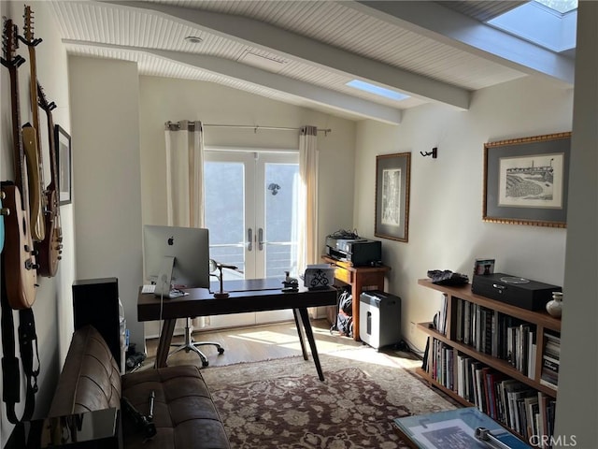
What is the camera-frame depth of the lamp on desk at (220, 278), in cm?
321.0
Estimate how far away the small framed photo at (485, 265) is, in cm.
301.0
